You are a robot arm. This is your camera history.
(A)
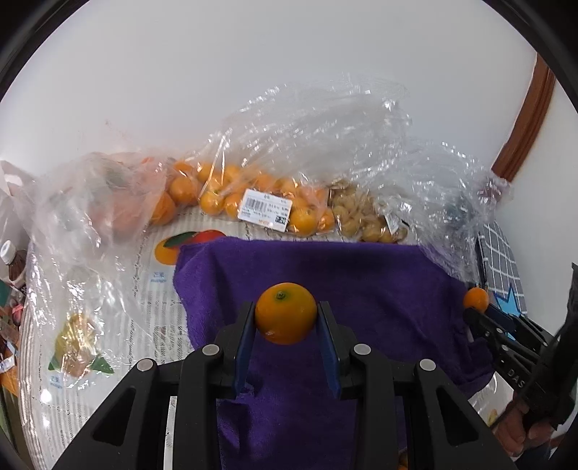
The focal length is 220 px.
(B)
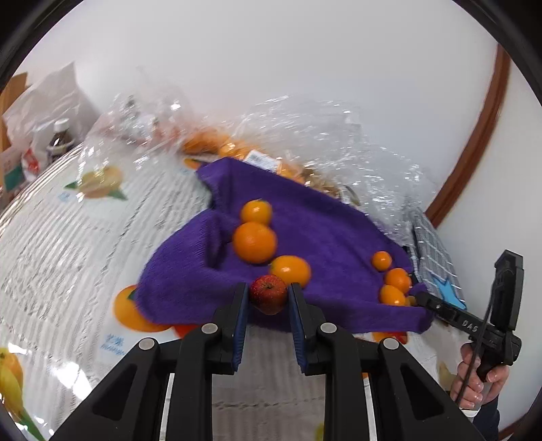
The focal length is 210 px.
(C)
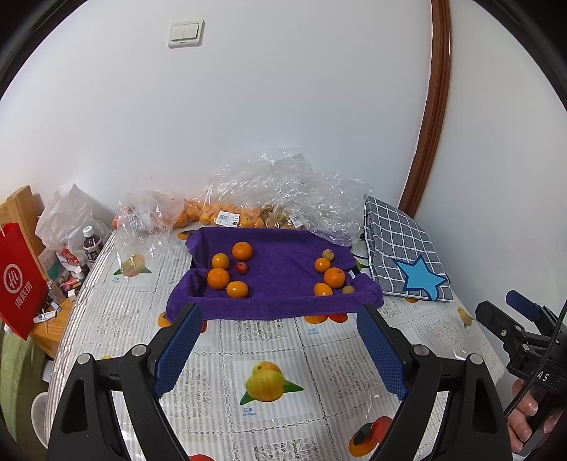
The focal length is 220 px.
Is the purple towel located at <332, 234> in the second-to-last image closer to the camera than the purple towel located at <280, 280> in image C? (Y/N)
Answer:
Y
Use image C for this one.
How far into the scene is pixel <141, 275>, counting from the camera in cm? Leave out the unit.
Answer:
36.7
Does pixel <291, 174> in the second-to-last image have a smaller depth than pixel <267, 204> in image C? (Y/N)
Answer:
Y
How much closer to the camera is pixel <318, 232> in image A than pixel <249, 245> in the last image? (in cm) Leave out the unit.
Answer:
17.9
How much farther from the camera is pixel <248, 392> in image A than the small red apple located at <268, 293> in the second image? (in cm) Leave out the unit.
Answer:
2.2
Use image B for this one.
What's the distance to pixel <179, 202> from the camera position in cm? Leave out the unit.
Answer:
22.1
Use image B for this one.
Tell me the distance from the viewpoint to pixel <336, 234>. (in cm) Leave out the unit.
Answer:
30.9
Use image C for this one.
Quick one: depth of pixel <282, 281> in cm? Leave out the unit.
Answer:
42.1
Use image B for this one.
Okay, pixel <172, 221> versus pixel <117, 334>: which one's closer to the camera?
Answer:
pixel <117, 334>
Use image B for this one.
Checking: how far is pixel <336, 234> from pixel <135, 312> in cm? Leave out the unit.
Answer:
28.2
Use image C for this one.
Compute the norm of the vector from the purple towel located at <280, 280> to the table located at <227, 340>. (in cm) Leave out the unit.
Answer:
16.2
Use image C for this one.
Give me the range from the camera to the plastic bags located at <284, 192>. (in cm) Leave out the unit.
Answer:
56.8
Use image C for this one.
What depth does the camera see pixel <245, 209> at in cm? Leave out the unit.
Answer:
55.6
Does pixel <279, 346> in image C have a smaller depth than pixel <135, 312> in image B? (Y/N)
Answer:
N
